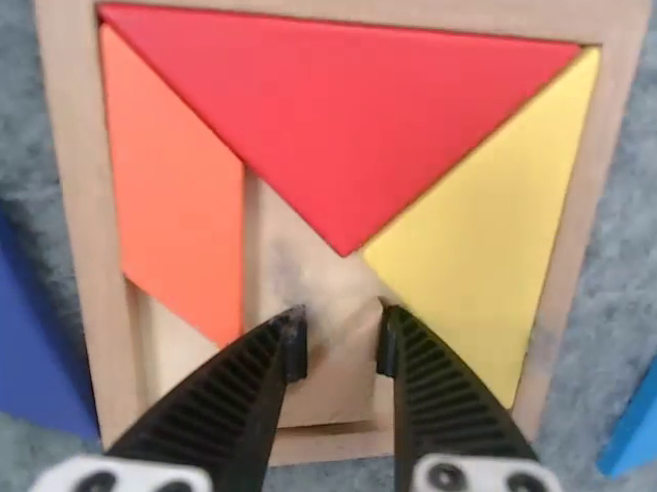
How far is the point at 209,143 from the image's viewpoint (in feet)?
0.329

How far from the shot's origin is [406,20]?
0.099 metres

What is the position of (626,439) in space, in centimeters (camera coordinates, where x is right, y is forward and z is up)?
(10.6, 16.9, -6.9)

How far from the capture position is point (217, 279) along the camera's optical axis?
0.112m

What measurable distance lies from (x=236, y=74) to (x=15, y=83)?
47 mm

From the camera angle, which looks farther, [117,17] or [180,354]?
[180,354]

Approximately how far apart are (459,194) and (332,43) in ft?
0.154

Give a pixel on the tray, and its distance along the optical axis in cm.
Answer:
[88,205], 10.0 cm

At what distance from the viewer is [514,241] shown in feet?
0.409

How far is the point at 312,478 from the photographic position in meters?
0.152

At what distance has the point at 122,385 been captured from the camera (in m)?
0.117

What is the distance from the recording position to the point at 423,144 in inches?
4.32

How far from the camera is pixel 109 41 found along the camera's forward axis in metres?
0.090

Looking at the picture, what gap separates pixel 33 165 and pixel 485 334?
121 mm

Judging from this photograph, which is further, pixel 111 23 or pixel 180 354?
pixel 180 354

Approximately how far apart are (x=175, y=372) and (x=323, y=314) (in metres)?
0.042

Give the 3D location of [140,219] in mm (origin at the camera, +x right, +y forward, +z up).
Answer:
(-42, 104, 6)
